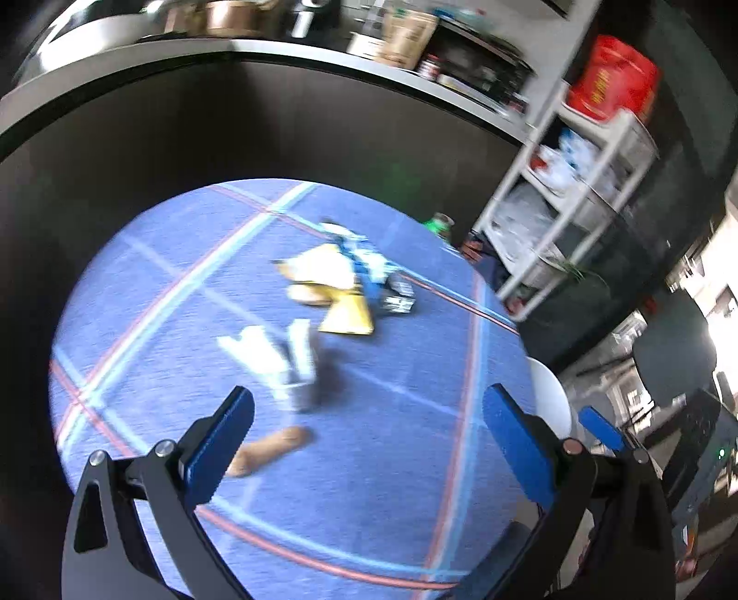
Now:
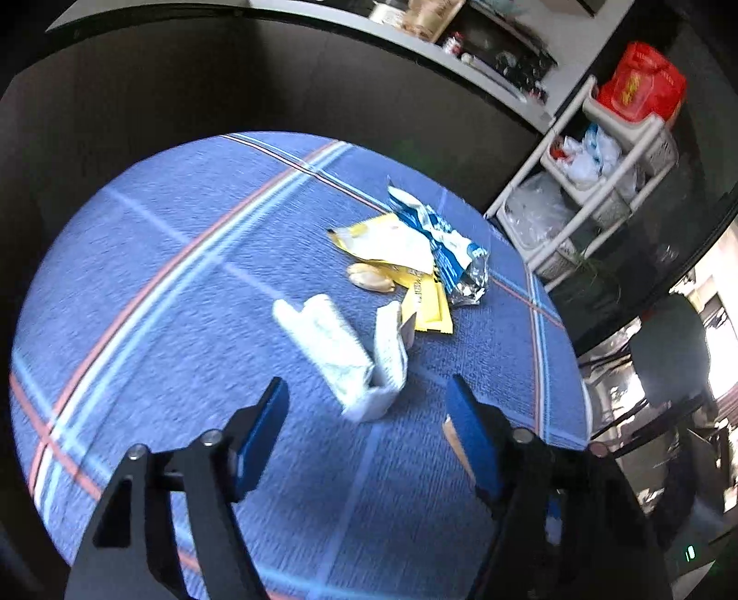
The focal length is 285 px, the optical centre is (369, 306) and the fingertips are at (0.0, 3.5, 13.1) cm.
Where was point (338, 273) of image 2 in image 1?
[284, 293]
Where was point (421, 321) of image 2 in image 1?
[344, 327]
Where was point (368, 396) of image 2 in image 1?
[290, 390]
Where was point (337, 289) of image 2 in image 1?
[282, 304]
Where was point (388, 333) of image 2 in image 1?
[300, 344]
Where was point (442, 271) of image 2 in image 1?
[364, 286]
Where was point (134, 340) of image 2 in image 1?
[142, 339]
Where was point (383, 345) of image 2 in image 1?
[297, 352]
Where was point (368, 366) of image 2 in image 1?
[285, 370]
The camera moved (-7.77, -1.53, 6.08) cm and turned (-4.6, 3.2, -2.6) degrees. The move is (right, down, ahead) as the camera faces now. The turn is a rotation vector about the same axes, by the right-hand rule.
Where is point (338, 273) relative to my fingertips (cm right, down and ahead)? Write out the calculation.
Same point in image 1: (284, 293)
Lens distortion: small
With the camera's turn undone = (284, 293) rotated by (4.6, -3.2, 2.6) degrees = (267, 265)
Disparity in x = 267 − 338 = -71 px
Pixels from centre = 267 − 369 = -102 px
Depth = (focal length × move right − pixels from centre × move ahead) ÷ disparity = (285 × (-7.77) − (-102) × 6.08) ÷ (-71) = (-2214.45 − (-620.16)) ÷ (-71) = -1594.29 ÷ (-71) = 22.5 cm
Right of the camera = (x − centre x) × depth ÷ focal length = (338 − 369) × 22.5 ÷ 285 = -2.4 cm
Down from the camera = (y − centre y) × depth ÷ focal length = (273 − 306) × 22.5 ÷ 285 = -2.6 cm
From the fingertips = (right, down, depth) − fingertips = (-2.4, -2.6, 22.5) − (0.0, 3.5, 13.1) = (-2.4, -6.1, 9.4) cm
If I closed now, would that point be between the fingertips? no
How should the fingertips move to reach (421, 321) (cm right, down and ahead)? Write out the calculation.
Same point in image 1: (344, 327)
Lens distortion: small
With the camera's turn undone = (344, 327) rotated by (4.6, -3.2, 2.6) degrees = (328, 303)
Disparity in x = 328 − 421 = -93 px
Pixels from centre = 328 − 369 = -41 px
Depth = (focal length × move right − pixels from centre × move ahead) ÷ disparity = (285 × (-7.77) − (-41) × 6.08) ÷ (-93) = (-2214.45 − (-249.28)) ÷ (-93) = -1965.17 ÷ (-93) = 21.1 cm
Right of the camera = (x − centre x) × depth ÷ focal length = (421 − 369) × 21.1 ÷ 285 = 3.8 cm
Down from the camera = (y − centre y) × depth ÷ focal length = (321 − 306) × 21.1 ÷ 285 = 1.1 cm
From the fingertips = (right, down, depth) − fingertips = (3.8, 1.1, 21.1) − (0.0, 3.5, 13.1) = (3.8, -2.4, 8.0) cm
If I closed now, would that point be between the fingertips? no
